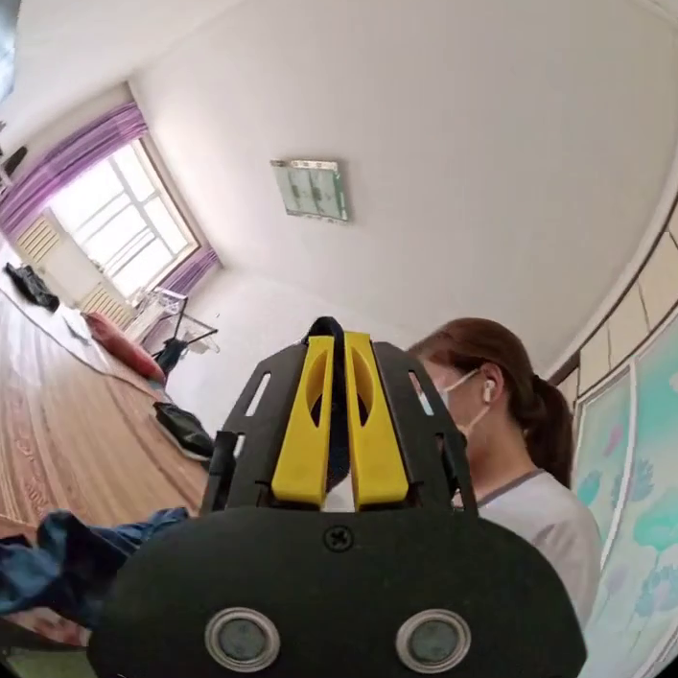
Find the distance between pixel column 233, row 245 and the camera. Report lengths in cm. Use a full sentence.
Pixel column 233, row 245 has a depth from the camera of 422.0cm.
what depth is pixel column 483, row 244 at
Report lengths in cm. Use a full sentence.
From the viewpoint of this photo, pixel column 483, row 244 is 221.7cm away.
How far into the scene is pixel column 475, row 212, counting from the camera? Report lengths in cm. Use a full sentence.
Looking through the camera, pixel column 475, row 212 is about 202.4cm away.
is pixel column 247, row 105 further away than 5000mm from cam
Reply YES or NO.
NO
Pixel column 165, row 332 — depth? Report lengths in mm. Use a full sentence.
The distance from the camera to pixel column 165, row 332 is 3588mm.
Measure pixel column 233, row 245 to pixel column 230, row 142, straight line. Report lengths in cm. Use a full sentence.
Pixel column 233, row 245 and pixel column 230, row 142 sit about 192.5cm from each other.
